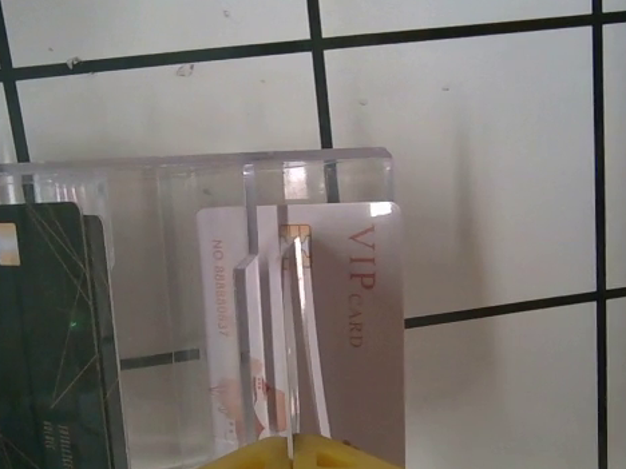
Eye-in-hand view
What distance separates the dark card at (x=40, y=345) from the camera?
Options: 30 cm | 13 cm | 9 cm | 20 cm
13 cm
Which is farther from the spot the photo was taken from, pixel (x=146, y=354) or pixel (x=118, y=441)?
Options: pixel (x=118, y=441) | pixel (x=146, y=354)
pixel (x=146, y=354)
How far away from the viewer does pixel (x=133, y=235) sit?
Options: 62 cm | 116 cm | 17 cm | 33 cm
17 cm
What depth does the camera see pixel (x=434, y=376) at?
Options: 32 cm | 20 cm | 53 cm
20 cm
